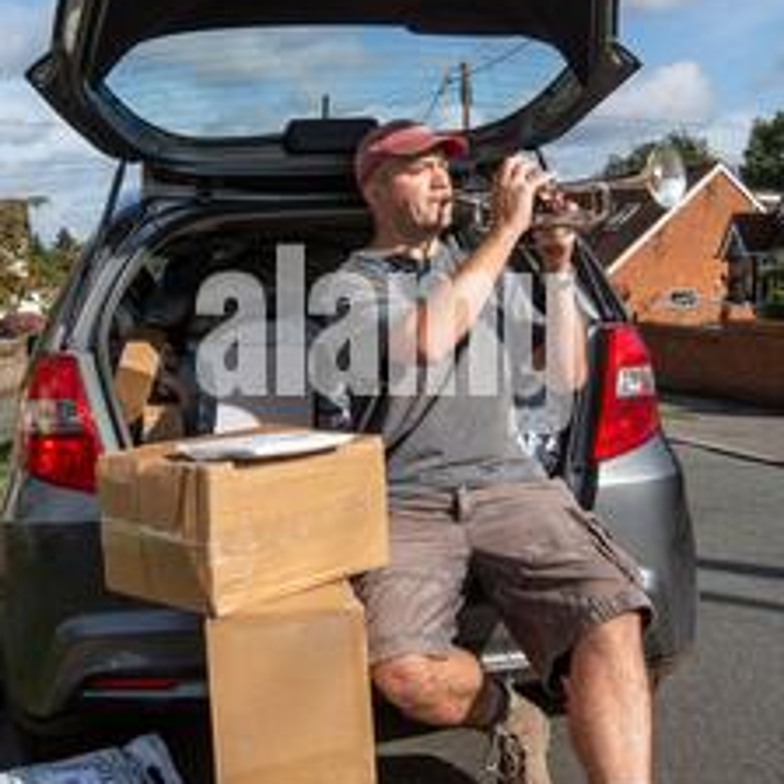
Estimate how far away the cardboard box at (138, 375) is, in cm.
397.3
